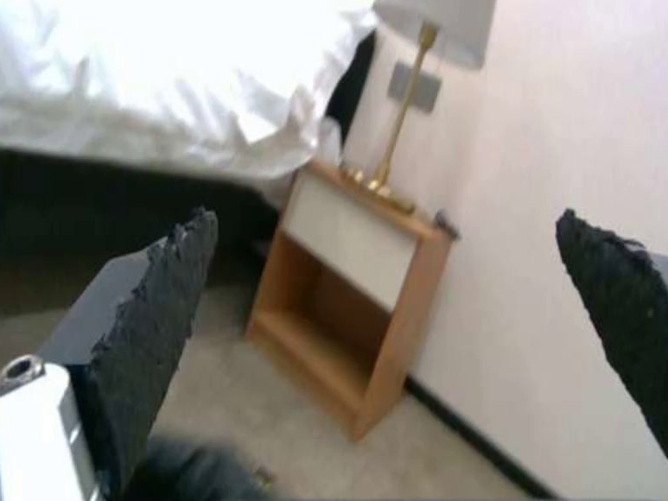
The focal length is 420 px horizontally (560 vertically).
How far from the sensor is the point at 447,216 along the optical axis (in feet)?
4.350

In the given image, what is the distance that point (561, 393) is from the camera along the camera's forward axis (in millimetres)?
1156

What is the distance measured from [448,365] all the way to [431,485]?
0.325 metres

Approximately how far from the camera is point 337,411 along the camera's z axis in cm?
109.4

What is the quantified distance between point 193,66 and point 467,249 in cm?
87.4

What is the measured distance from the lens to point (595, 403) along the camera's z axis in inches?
43.82

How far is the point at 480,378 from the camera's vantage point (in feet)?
4.141

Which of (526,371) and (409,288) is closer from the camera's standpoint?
(409,288)

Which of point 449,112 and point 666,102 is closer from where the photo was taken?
point 666,102

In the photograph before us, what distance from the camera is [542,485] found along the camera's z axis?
1.175m

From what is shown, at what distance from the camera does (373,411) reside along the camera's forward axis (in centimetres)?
111.6

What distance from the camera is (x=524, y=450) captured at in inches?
47.22

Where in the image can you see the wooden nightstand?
(354, 296)

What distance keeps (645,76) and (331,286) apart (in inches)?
39.62

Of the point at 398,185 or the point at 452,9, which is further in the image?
the point at 398,185

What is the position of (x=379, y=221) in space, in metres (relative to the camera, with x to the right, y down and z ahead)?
(0.110, -0.053, 1.000)

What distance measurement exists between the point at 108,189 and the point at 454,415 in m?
1.051

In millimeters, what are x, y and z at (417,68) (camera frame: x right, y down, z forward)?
(229, -373, 1120)
